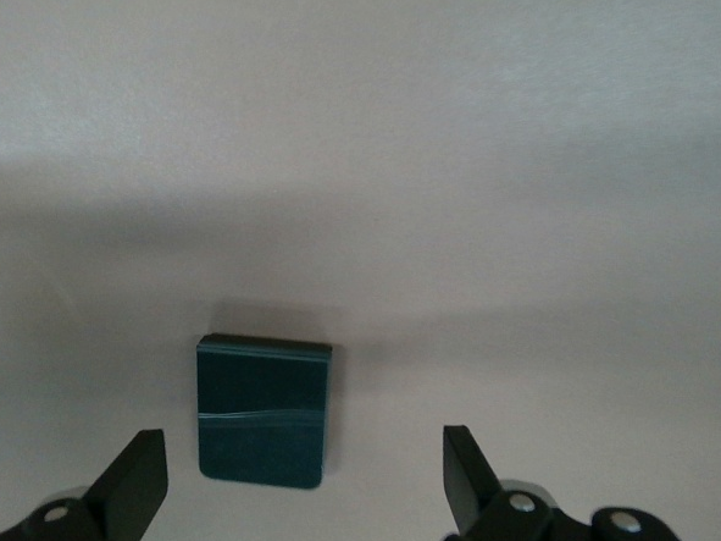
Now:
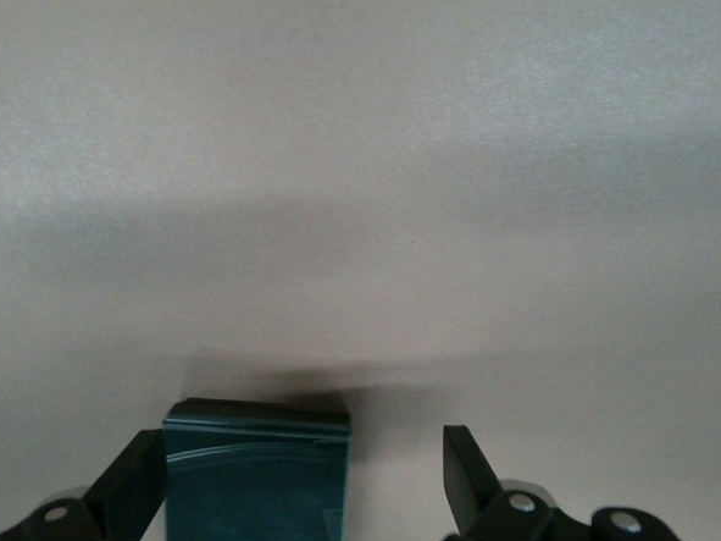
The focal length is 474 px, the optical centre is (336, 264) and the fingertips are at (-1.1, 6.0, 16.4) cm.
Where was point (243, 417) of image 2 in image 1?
[254, 346]
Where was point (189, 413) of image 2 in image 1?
[214, 342]
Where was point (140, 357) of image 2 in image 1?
[179, 301]
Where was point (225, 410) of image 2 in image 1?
[241, 341]
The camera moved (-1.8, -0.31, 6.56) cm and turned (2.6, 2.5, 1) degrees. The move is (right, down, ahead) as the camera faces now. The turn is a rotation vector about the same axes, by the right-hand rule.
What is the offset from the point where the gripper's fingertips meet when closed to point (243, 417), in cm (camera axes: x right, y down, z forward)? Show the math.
Same point in image 1: (254, 346)
Lens distortion: small
With the camera's turn undone = (254, 346) rotated by (-2.6, -2.5, -1) degrees = (233, 371)
Disparity in y = 371 - 417 = -46 px
Pixels from centre = 371 - 264 = 107 px
Depth = (focal length * move down - pixels from centre * move ahead) / disparity = (474 * (-0.31) - 107 * 6.56) / (-46) = (-146.94 - 701.92) / (-46) = -848.86 / (-46) = 18.5 cm
Right of the camera = (x - centre x) * depth / focal length = (243 - 336) * 18.5 / 474 = -3.6 cm
Down from the camera = (y - centre y) * depth / focal length = (417 - 264) * 18.5 / 474 = 6.0 cm
Offset = (right, down, depth) - fingertips = (-3.6, 6.0, 18.5) - (-1.1, 6.0, 16.4) = (-2.5, 0.0, 2.1) cm
Between the fingers? no
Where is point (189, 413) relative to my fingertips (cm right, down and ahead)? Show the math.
Same point in image 1: (214, 342)
Lens distortion: small
With the camera's turn undone = (214, 342) rotated by (-2.6, -2.5, -1) degrees = (192, 368)
Disparity in y = 368 - 413 = -45 px
Pixels from centre = 368 - 264 = 104 px
Depth = (focal length * move down - pixels from centre * move ahead) / disparity = (474 * (-0.31) - 104 * 6.56) / (-45) = (-146.94 - 682.24) / (-45) = -829.18 / (-45) = 18.4 cm
Right of the camera = (x - centre x) * depth / focal length = (189 - 336) * 18.4 / 474 = -5.7 cm
Down from the camera = (y - centre y) * depth / focal length = (413 - 264) * 18.4 / 474 = 5.8 cm
Offset = (right, down, depth) - fingertips = (-5.7, 5.8, 18.4) - (-1.1, 6.0, 16.4) = (-4.6, -0.2, 2.0) cm
Between the fingers? no
